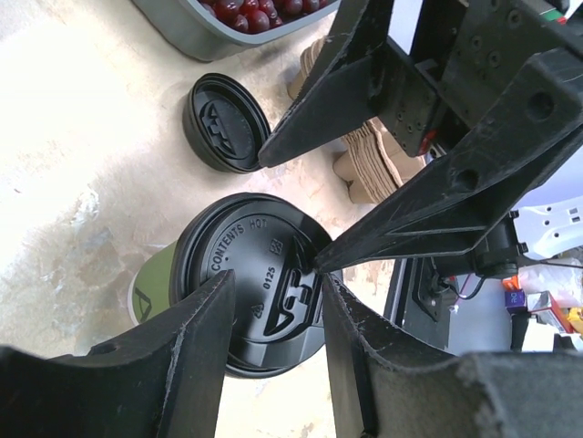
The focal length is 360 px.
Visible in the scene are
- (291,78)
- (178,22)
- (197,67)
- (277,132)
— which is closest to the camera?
(277,132)

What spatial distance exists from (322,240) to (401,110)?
0.083m

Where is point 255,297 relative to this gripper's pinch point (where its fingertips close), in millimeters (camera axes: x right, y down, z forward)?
(-11, 10, 13)

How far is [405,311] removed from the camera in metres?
0.487

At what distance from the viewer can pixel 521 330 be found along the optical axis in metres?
0.760

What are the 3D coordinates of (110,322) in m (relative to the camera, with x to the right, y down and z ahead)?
(-0.118, 0.063, 0.223)

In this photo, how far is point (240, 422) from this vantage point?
270 mm

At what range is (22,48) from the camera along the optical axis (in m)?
0.226

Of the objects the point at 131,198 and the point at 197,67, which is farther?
the point at 197,67

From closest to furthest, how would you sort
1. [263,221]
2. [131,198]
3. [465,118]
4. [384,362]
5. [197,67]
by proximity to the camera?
1. [384,362]
2. [465,118]
3. [263,221]
4. [131,198]
5. [197,67]

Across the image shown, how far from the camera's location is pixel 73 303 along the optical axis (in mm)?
211

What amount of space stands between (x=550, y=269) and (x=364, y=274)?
636mm

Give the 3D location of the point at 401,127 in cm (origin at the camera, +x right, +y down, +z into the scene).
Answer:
(5.9, -5.4, 20.1)

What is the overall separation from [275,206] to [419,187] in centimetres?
7.1

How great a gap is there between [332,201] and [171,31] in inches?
9.63

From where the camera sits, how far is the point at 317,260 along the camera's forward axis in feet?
0.556

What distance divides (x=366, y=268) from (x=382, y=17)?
33.2cm

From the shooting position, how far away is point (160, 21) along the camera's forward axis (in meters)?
0.290

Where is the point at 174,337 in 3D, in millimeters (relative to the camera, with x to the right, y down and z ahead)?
(-28, 26, 81)

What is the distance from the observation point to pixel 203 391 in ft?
0.310

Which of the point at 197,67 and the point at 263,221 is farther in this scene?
the point at 197,67

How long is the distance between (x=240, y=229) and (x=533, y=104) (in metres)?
0.119

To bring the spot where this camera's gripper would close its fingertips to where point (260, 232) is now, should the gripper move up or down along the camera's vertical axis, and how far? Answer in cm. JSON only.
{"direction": "up", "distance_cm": 1.9}

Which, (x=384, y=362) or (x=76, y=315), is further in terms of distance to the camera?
(x=76, y=315)

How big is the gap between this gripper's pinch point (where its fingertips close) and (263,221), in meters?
0.035

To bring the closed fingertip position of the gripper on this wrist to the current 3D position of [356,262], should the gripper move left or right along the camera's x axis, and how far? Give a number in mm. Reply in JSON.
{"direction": "right", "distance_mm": 37}

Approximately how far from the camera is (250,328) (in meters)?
0.156
